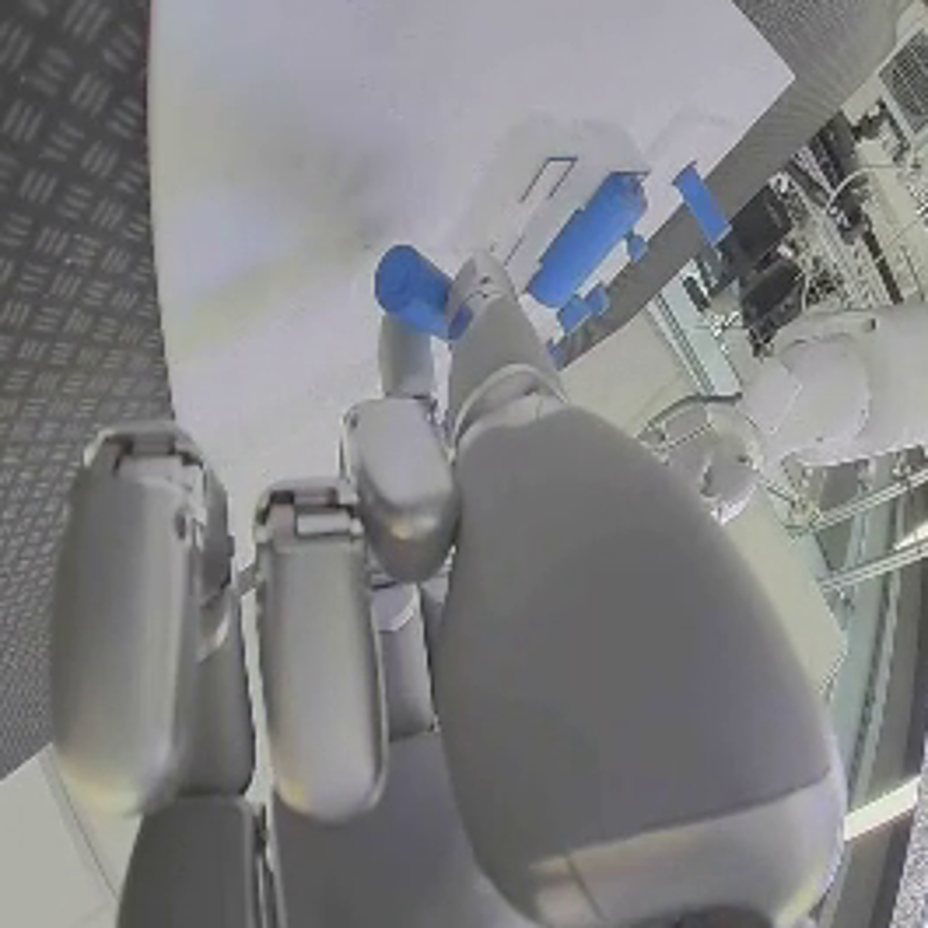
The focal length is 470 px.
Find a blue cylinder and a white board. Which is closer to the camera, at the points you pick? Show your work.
Blue cylinder: pixel (614, 211), depth ≈ 17.9 cm
White board: pixel (386, 1), depth ≈ 7.8 cm
Compare the depths: 7.8 < 17.9
Answer: white board
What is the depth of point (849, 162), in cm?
58.9
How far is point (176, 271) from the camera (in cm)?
9.4
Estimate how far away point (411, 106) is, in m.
0.106
